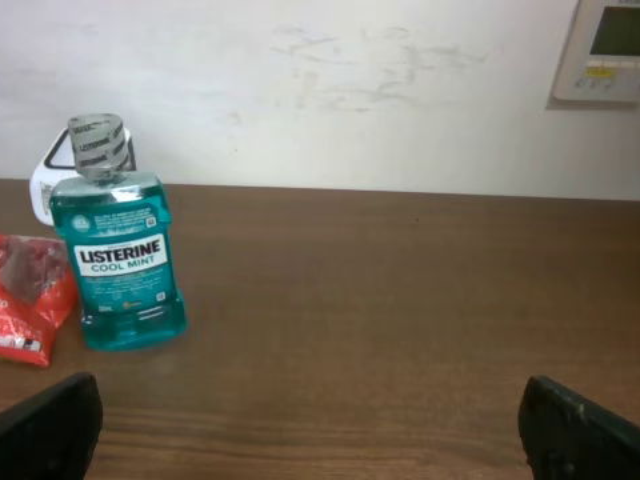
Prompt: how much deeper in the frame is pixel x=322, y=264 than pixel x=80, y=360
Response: 0.137 metres

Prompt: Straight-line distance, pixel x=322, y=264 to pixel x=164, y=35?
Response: 0.348 metres

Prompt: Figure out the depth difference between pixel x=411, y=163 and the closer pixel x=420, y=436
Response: 0.338 metres

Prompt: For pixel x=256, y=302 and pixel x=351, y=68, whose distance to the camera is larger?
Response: Pixel x=351, y=68

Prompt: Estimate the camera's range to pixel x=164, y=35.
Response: 0.528 metres

